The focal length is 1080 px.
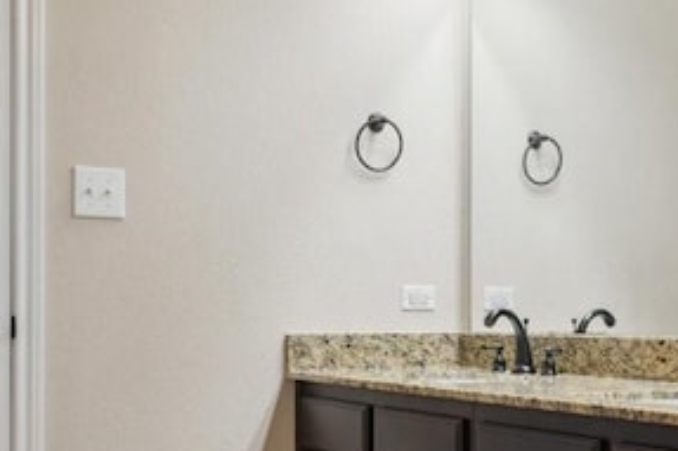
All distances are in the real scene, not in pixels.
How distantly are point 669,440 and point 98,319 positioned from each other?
4.79ft

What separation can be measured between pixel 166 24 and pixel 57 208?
55 centimetres

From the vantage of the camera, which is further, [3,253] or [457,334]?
[457,334]

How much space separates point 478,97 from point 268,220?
0.74m

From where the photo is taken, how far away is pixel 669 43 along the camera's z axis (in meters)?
2.58

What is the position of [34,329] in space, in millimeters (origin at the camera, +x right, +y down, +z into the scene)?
(-702, 242, 2507)

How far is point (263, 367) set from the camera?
2806 millimetres

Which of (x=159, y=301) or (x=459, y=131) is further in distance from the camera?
(x=459, y=131)

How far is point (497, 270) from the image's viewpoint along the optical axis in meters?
3.01

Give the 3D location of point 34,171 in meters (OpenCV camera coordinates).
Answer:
(-0.70, -0.12, 2.54)

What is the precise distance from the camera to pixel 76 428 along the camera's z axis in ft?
8.39

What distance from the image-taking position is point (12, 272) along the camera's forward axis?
250 centimetres

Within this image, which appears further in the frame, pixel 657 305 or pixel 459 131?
pixel 459 131

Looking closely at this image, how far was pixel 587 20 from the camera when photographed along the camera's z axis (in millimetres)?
2832

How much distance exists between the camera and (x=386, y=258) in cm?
301

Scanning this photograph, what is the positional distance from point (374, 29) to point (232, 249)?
76 cm

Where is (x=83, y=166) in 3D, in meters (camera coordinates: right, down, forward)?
(-0.60, -0.14, 2.61)

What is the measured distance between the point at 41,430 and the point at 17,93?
780 mm

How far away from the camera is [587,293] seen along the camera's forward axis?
9.00 feet

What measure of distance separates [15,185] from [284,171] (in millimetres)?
699

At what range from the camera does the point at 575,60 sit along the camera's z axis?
2863mm
